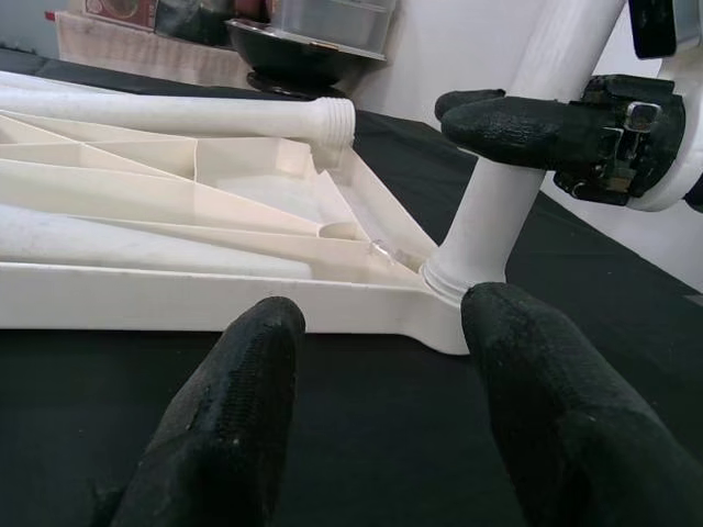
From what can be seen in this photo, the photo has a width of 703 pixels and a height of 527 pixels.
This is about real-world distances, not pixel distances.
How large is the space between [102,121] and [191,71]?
87.7 centimetres

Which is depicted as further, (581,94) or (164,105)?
(164,105)

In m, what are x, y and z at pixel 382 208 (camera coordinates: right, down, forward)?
(0.027, -0.048, 0.399)

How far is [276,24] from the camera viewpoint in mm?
1000

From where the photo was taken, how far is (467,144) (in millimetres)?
224

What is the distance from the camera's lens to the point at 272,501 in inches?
2.78

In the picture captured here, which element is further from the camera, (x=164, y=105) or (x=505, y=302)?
(x=164, y=105)

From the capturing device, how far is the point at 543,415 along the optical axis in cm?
6.6

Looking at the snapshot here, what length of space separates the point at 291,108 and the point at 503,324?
0.407 m

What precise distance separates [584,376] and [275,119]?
0.418 metres

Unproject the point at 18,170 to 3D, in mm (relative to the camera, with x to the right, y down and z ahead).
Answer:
(-206, -57, 285)

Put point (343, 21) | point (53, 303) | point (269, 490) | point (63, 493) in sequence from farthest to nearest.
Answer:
point (343, 21), point (53, 303), point (63, 493), point (269, 490)

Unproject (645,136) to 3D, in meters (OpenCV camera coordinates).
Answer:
(0.133, -0.057, 0.206)

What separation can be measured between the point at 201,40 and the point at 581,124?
1175 millimetres

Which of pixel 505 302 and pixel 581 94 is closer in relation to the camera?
pixel 505 302

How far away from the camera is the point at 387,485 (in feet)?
0.623

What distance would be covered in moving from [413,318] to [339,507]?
122mm

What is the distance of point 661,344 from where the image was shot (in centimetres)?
37.3

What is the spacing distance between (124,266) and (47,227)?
39mm

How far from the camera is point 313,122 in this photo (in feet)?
1.461

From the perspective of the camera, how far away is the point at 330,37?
0.977m

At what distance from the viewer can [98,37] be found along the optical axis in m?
1.080

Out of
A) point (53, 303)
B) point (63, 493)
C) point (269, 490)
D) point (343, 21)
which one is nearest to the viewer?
point (269, 490)
